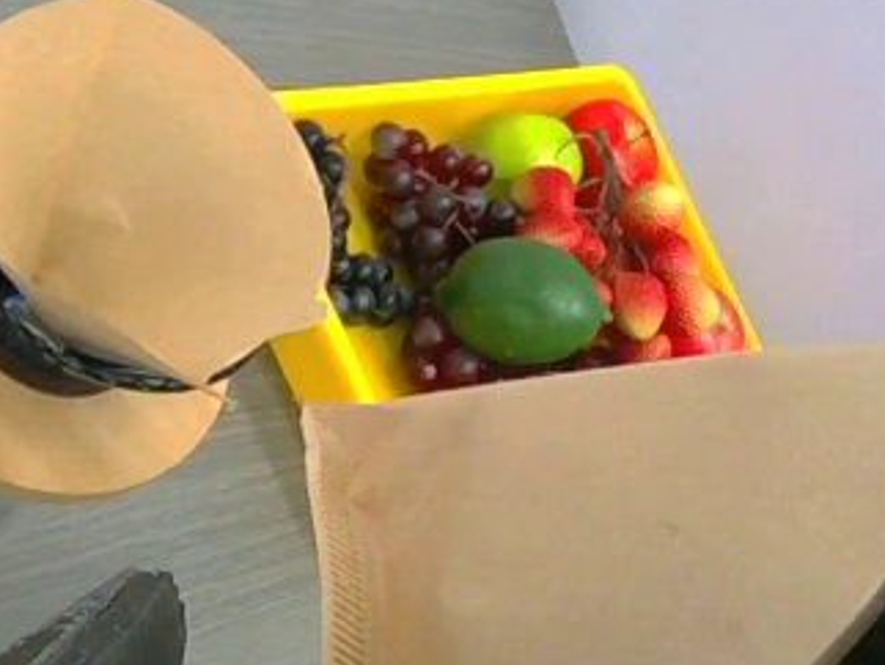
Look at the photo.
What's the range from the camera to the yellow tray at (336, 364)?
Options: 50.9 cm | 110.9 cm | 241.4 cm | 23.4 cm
50.9 cm

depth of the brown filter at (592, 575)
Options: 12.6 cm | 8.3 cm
12.6 cm

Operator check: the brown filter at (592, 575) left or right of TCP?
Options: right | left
right

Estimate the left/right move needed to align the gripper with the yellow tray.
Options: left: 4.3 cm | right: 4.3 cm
left: 4.3 cm

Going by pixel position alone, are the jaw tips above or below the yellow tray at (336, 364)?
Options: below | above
below

